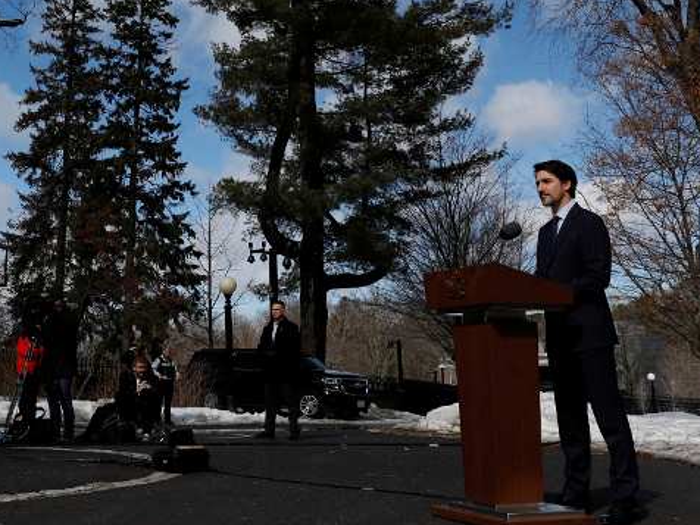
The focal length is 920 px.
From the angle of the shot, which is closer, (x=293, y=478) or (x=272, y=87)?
(x=293, y=478)

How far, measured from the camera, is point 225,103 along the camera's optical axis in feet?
86.3

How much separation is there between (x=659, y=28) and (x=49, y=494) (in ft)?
44.6

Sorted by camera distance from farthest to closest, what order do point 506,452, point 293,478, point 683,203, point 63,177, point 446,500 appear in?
point 63,177
point 683,203
point 293,478
point 446,500
point 506,452

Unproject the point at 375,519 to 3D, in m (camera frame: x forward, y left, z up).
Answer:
(4.90, -0.13, -1.37)

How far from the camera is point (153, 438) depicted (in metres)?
11.1

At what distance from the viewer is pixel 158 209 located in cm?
4211

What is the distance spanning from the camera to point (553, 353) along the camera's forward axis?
16.4 ft

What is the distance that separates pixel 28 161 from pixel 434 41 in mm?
24018

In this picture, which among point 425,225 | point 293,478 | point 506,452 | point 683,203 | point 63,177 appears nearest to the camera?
point 506,452

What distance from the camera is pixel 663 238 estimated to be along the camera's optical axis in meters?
25.1

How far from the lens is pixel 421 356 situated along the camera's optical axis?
72.6 m

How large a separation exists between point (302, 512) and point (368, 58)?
22.6m

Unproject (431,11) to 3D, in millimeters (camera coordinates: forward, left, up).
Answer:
(26610, -2352, 7278)

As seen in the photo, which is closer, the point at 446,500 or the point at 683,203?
the point at 446,500

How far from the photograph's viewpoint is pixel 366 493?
6.11m

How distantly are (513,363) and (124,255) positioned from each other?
3321 centimetres

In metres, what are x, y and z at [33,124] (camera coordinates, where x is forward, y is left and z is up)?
(42.46, 14.96, 6.53)

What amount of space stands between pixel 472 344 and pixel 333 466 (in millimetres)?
4045

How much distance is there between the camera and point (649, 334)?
2893cm

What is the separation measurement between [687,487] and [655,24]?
36.0 feet

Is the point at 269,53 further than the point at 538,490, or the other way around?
the point at 269,53

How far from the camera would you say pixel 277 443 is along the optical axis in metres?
12.0
